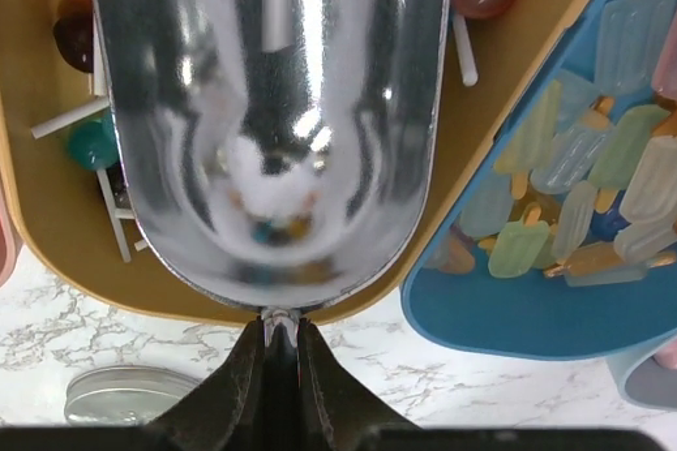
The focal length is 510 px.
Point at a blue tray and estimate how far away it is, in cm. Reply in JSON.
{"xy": [531, 316], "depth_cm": 18.5}
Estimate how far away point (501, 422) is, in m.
0.330
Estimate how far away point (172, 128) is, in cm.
9.8
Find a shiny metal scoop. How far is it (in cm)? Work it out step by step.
Location: (273, 74)
Endpoints: (116, 130), (435, 130)
Span in pixels = 435 - 116 = 319 px
Real span: about 6.1 cm
Distance from the camera = focal length * real span / span in pixels = 510 * 6.1 / 319 = 9.8 cm
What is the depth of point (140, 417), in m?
0.286
